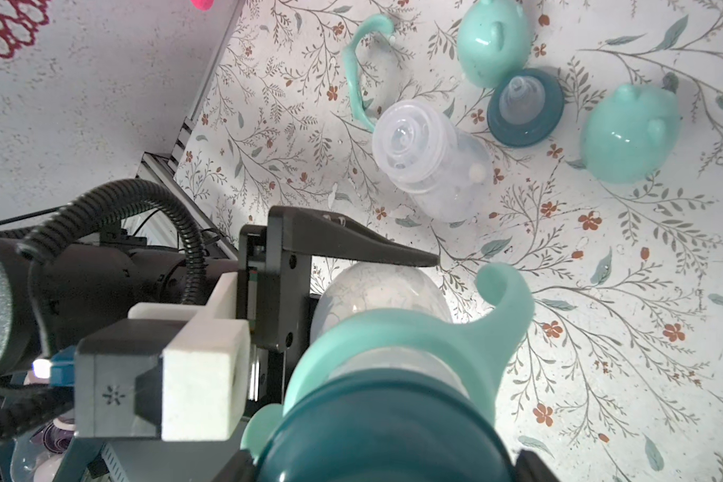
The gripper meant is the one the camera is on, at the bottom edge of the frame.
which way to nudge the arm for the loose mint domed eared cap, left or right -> Right, no doubt.
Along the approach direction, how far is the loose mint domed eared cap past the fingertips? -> Roughly 217 millimetres.
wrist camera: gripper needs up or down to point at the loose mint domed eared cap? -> Move the hand up.
